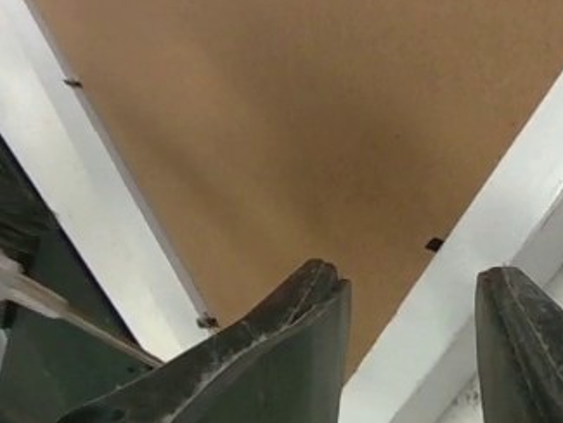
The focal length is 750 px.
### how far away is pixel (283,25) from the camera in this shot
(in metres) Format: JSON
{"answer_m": 0.237}

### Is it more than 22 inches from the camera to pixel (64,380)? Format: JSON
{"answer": false}

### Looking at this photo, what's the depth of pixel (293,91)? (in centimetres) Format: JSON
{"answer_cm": 23.4}

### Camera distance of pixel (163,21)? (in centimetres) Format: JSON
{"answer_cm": 29.2}

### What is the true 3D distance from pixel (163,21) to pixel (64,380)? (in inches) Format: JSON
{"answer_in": 8.0}

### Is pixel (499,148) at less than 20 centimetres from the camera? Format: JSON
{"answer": true}

